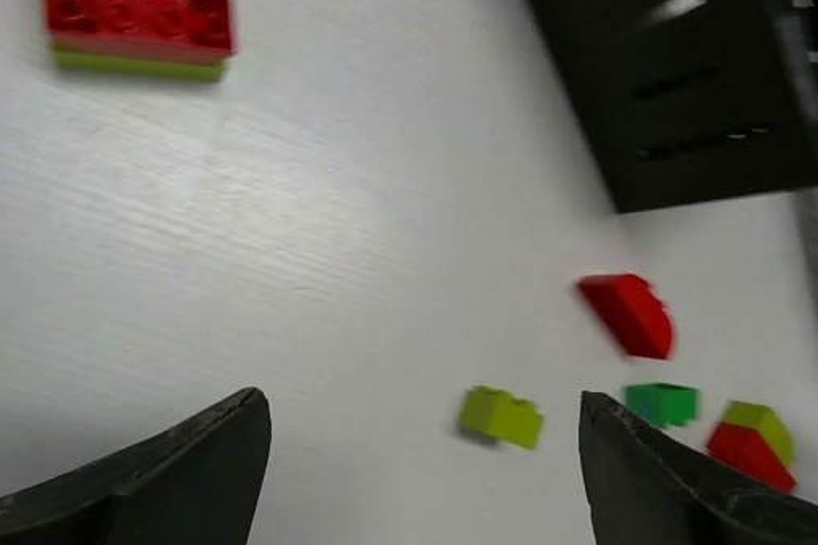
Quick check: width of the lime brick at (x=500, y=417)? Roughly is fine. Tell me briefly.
My estimate is 2 cm.
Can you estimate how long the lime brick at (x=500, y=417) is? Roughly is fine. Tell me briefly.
I make the lime brick at (x=500, y=417) about 4 cm.
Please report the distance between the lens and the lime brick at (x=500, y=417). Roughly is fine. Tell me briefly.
It's roughly 32 cm from the lens.
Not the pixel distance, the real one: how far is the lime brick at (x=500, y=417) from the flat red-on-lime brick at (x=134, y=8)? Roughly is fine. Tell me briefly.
They're about 23 cm apart.
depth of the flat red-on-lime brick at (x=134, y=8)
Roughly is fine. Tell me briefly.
Roughly 22 cm from the viewpoint.
